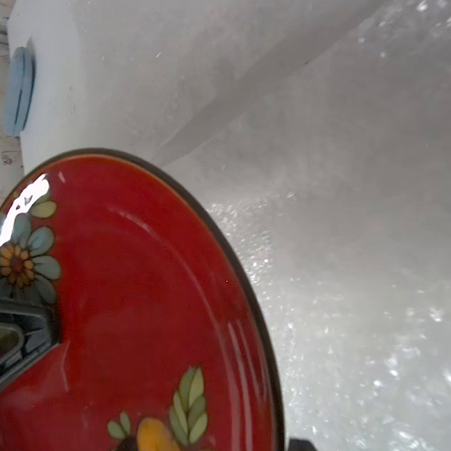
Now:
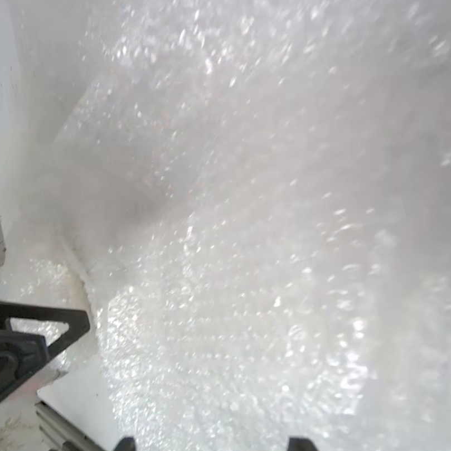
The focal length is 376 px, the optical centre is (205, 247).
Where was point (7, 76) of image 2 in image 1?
[64, 94]
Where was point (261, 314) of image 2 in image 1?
[340, 366]
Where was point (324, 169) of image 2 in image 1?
[426, 253]
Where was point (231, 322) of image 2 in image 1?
[303, 368]
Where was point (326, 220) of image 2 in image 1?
[422, 296]
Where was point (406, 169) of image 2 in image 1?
out of view
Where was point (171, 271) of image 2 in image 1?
hidden
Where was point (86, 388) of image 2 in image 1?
hidden
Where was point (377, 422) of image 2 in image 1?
out of view
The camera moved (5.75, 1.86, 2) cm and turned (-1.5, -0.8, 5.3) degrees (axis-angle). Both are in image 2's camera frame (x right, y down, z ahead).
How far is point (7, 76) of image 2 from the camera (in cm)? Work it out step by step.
Match in image 1: (64, 94)
Lens distortion: small, but non-square pixels can throw off triangulation
Depth ≈ 50.4 cm
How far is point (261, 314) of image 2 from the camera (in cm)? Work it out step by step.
Match in image 1: (340, 366)
Lens distortion: small, but non-square pixels can throw off triangulation
Depth ≈ 20.2 cm
